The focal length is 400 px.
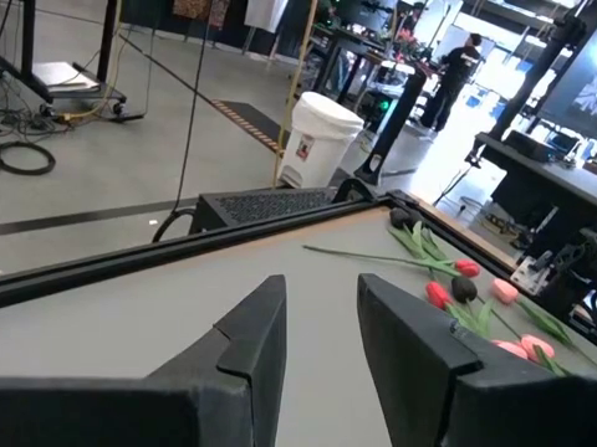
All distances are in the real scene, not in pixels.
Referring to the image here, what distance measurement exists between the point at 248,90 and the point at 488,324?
14.004 feet

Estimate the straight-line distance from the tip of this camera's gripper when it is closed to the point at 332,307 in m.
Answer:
0.418

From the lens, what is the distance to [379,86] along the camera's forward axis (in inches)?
186.94

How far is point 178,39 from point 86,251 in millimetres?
4335

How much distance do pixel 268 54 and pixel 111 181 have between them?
14.814 feet

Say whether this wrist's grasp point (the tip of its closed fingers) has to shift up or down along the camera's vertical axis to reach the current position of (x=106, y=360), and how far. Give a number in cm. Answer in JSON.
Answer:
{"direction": "down", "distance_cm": 9.7}

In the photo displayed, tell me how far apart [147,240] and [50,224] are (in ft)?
1.294

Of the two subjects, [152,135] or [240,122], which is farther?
[240,122]

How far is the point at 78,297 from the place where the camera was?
37.7 centimetres

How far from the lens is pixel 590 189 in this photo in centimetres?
120.8

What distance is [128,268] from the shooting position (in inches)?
16.77

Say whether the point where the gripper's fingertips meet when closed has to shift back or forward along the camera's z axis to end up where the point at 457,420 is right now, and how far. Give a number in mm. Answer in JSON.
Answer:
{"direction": "back", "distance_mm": 54}

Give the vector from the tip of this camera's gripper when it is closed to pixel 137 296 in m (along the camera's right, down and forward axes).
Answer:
(-0.172, 0.055, 0.298)

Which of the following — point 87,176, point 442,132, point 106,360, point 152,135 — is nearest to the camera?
point 106,360

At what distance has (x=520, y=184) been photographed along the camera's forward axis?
4.186ft

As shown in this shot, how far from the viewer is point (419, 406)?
0.068 metres

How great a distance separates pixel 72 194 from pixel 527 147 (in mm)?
1878

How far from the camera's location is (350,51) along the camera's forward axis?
4282 mm

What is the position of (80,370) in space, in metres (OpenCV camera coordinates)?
(-0.178, 0.120, 0.318)

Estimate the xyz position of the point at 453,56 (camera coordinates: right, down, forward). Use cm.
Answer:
(176.0, -190.8, 466.3)

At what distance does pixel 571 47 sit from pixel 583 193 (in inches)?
17.18

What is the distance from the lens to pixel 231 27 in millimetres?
5456

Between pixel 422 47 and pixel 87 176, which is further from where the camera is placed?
pixel 422 47

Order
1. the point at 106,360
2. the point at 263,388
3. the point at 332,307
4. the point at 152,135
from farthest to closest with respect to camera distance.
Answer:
the point at 152,135 → the point at 332,307 → the point at 106,360 → the point at 263,388

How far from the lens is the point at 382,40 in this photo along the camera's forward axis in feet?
14.193

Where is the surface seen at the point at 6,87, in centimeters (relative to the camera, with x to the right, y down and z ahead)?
(-179.3, -83.7, 238.4)

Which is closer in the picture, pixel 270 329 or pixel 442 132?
pixel 270 329
